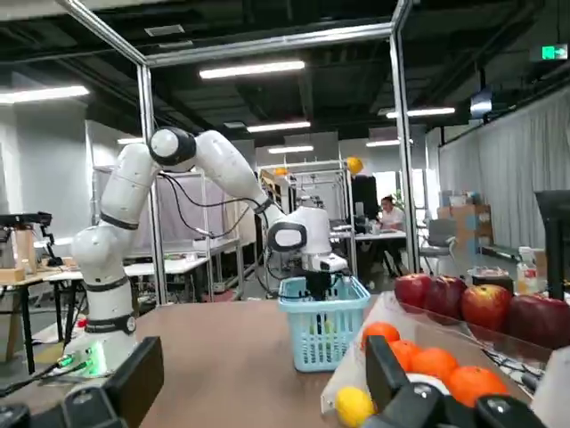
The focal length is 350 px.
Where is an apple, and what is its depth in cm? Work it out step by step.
Location: (443, 294)
Opposite edges: (440, 323), (448, 276)
Span in pixels = √((448 - 440)² + (323 - 276)²) = 48 px
True span ≈ 8.1 cm
Distance = focal length · true span / span in pixels = 350 · 8.1 / 48 = 59.1 cm
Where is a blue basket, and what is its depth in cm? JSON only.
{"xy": [323, 327], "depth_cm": 83.0}
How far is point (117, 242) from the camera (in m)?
0.90
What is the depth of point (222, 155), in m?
0.93
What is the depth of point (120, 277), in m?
0.93
